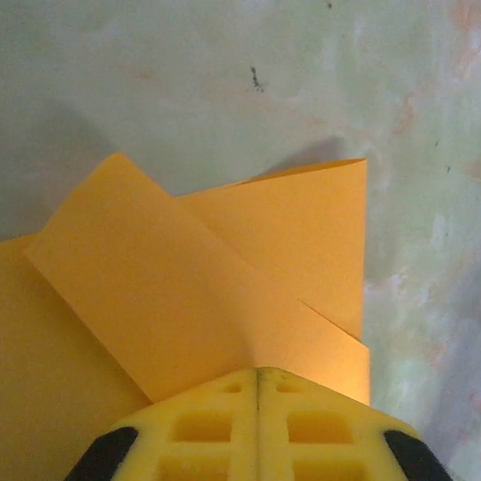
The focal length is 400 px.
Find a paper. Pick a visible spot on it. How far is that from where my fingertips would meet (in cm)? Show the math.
Where the fingertips would meet: pixel (258, 363), depth ~ 9.5 cm
Paper: pixel (183, 313), depth ~ 7.5 cm
Forward = object depth - fingertip depth = 7.5 - 9.5 = -2.0 cm
Right of the fingertips ~ -1.4 cm
Down from the fingertips ~ -1.6 cm
Total distance = sqrt(forward**2 + right**2 + down**2) = sqrt((-2.0)**2 + (-1.4)**2 + (-1.6)**2) = 2.9 cm
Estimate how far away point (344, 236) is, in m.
0.11
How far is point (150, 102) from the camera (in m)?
0.07
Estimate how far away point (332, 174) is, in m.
0.10
